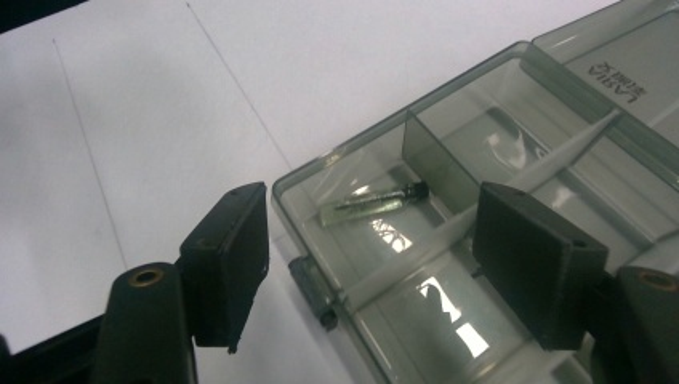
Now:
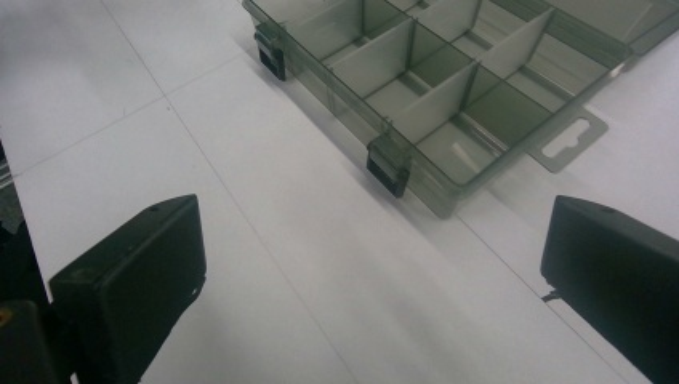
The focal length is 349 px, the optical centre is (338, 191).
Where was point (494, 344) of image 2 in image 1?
out of view
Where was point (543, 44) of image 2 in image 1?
out of view
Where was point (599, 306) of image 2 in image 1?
on the gripper
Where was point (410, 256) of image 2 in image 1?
out of view
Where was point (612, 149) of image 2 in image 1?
out of view
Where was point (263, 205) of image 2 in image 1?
out of view
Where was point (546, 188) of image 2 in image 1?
out of view
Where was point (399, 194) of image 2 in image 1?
out of view
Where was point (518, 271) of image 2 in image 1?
out of view
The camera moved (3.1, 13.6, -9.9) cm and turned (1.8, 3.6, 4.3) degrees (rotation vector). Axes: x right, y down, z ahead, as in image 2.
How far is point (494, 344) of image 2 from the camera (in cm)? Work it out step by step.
In image 1: out of view, so can't triangulate
Depth by eye ≈ 15.9 cm
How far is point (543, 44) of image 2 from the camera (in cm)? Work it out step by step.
In image 1: out of view, so can't triangulate
Depth by eye ≈ 22.6 cm
